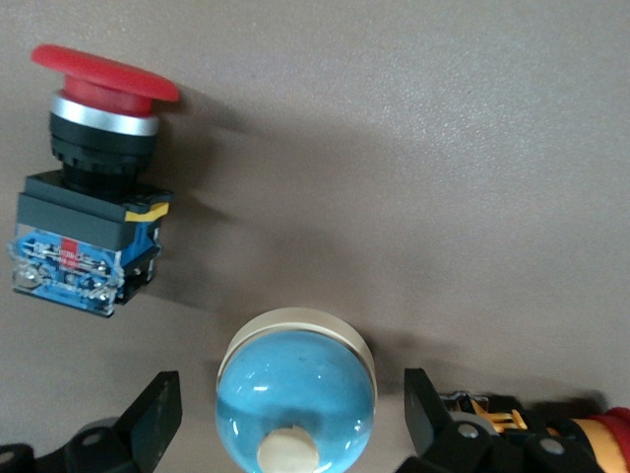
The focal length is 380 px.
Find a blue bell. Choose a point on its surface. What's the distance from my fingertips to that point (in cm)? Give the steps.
Where the fingertips would meet: at (292, 376), depth ≈ 16.4 cm
Blue bell: at (295, 394), depth ≈ 12.4 cm
Ahead = object depth − fingertip depth = 12.4 − 16.4 = -4.0 cm
Right of the fingertips ≈ 0.4 cm
Down from the fingertips ≈ -0.9 cm
Distance = √(ahead² + right² + down²) = √((-4.0)² + 0.4² + (-0.9)²) = 4.1 cm
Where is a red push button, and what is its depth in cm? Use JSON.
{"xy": [94, 187], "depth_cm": 11.6}
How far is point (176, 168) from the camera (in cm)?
13.9
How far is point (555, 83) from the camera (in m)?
0.127
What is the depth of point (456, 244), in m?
0.142
